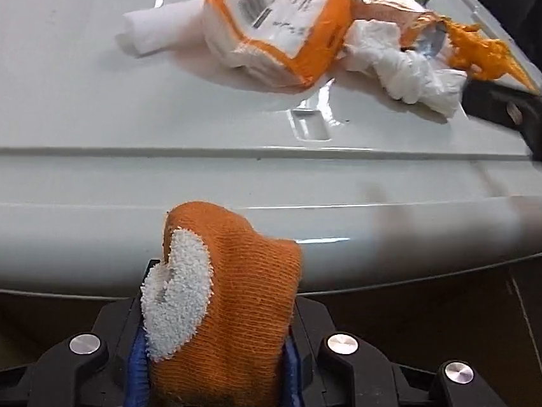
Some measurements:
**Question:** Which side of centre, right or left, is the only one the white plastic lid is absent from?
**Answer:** right

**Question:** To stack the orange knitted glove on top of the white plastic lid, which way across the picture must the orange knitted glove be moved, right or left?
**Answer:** left

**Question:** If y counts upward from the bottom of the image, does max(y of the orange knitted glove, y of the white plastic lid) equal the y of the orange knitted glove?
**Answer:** no

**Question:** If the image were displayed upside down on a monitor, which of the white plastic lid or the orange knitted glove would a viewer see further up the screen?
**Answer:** the orange knitted glove

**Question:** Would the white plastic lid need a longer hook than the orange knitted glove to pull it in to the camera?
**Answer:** yes

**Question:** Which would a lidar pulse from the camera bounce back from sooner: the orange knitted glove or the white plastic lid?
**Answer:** the orange knitted glove

